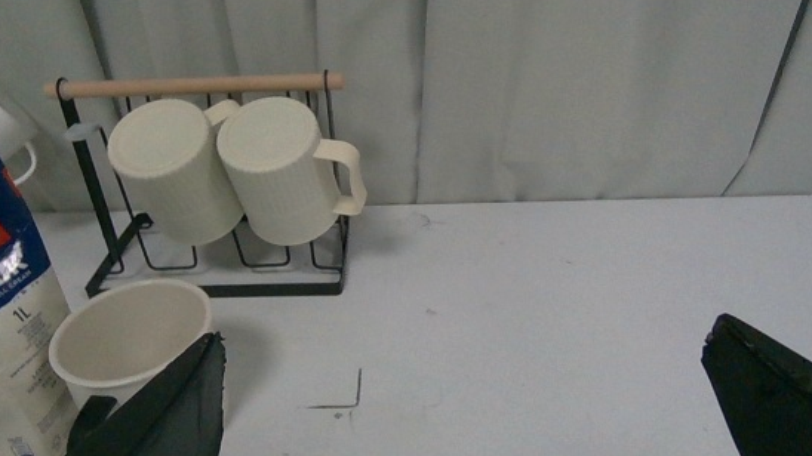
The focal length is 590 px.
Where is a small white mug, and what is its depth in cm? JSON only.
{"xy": [117, 341], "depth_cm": 39.8}
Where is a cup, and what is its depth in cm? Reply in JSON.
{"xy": [276, 153], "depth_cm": 41.7}
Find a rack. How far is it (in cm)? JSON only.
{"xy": [308, 270], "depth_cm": 53.5}
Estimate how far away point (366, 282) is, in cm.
52.9
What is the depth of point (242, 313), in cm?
49.8
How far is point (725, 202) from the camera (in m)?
0.632
